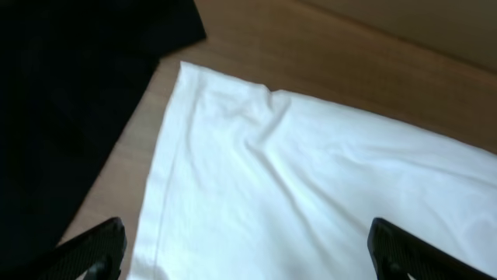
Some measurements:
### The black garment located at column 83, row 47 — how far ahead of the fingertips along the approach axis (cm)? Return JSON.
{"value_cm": 24.1}

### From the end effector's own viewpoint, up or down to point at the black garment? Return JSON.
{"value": "up"}

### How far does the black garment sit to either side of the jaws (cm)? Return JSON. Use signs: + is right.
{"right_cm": -19.4}

